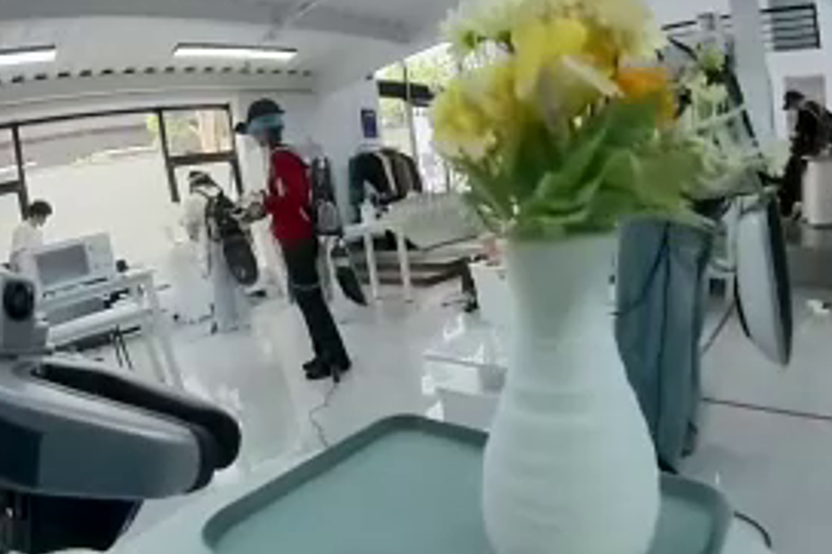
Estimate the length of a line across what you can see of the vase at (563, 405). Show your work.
Actual span ≈ 7.2 cm
Endpoints: (497, 405), (637, 405)
Span in the image = 637 - 497 = 140 px
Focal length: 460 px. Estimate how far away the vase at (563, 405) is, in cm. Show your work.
Distance from the camera = focal length × actual span / span in the image = 460 × 7.2 / 140 = 23.7 cm
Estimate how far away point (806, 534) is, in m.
0.993
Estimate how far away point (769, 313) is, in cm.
89.9
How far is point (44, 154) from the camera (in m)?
3.652
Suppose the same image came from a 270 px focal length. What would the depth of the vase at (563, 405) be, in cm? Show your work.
Distance from the camera = focal length × actual span / span in the image = 270 × 7.2 / 140 = 13.9 cm
